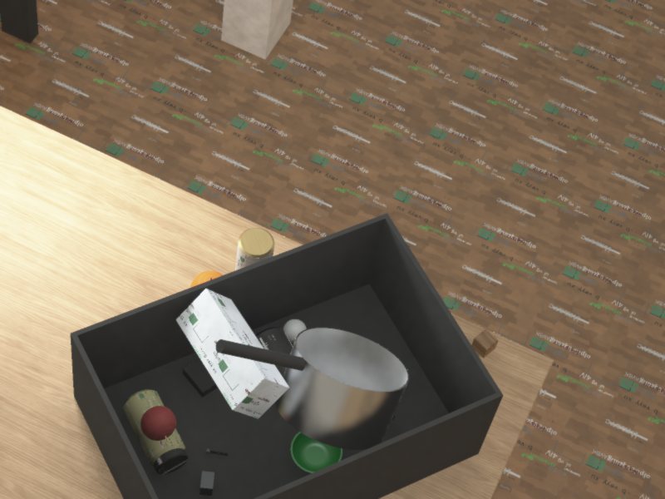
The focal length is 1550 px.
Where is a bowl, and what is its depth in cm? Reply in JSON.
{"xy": [313, 453], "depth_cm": 271.0}
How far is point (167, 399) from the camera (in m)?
2.741
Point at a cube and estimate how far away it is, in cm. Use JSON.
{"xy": [485, 343], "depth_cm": 284.4}
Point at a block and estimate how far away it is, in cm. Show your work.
Pixel: (199, 377)
Endpoints: (190, 364), (209, 392)
Size in pixels = √((209 − 190)² + (392 − 364)²) = 34 px
Real size ≈ 6.3 cm
Distance from the camera = focal length × real size / size in pixels = 1550 × 6.3 / 34 = 287.2 cm
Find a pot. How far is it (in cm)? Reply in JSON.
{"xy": [329, 397], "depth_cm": 248.7}
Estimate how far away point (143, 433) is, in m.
2.641
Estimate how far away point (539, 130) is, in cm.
433.8
